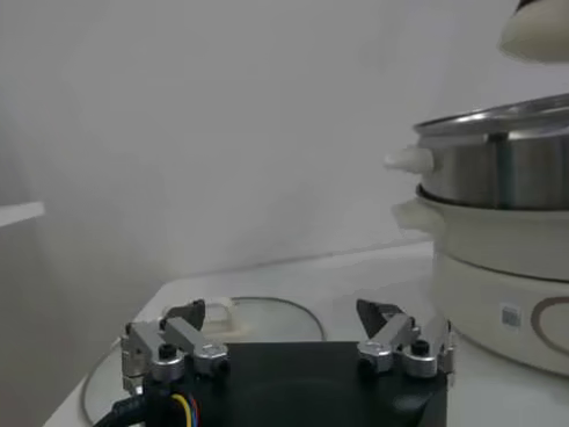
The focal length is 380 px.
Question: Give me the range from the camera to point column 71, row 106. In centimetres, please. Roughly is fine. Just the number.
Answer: 67

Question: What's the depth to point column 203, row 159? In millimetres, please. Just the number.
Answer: 691

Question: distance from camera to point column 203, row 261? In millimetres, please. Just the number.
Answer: 736

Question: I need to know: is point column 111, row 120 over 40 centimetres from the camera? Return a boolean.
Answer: true

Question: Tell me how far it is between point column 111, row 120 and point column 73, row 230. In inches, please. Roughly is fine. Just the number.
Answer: 9

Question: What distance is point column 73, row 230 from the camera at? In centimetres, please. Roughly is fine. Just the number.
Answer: 73

